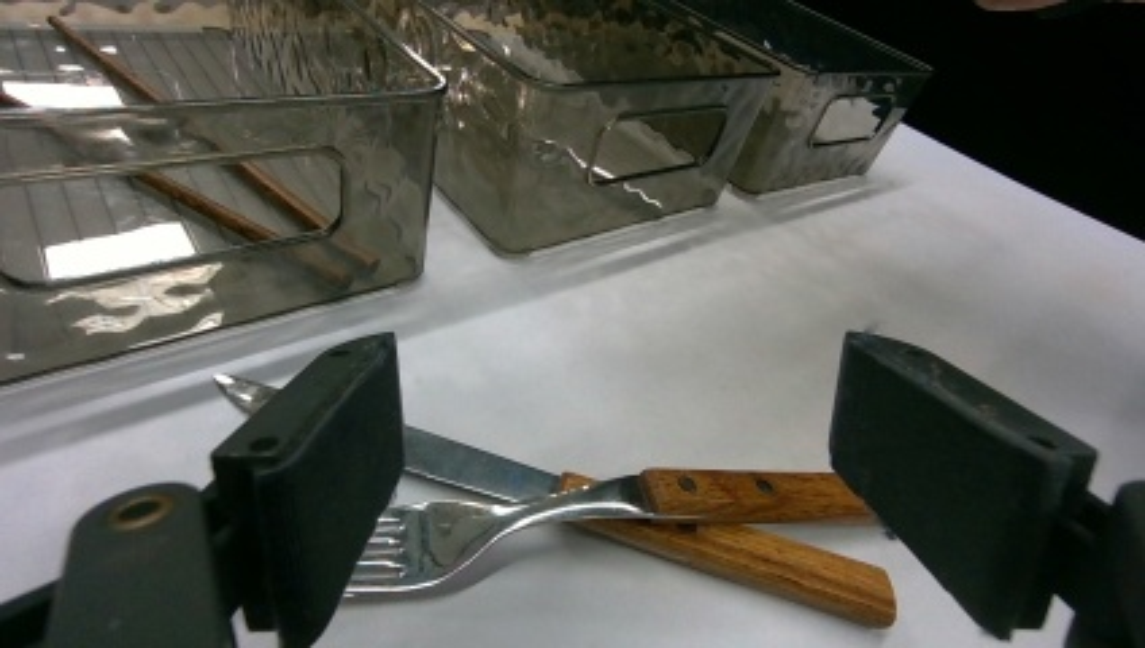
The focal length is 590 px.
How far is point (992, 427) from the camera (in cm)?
6.8
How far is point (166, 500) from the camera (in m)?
0.061
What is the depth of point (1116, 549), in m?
0.057
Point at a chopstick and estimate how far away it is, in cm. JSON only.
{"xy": [268, 190], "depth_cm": 23.7}
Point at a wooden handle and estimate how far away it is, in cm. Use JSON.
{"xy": [733, 552], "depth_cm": 15.8}
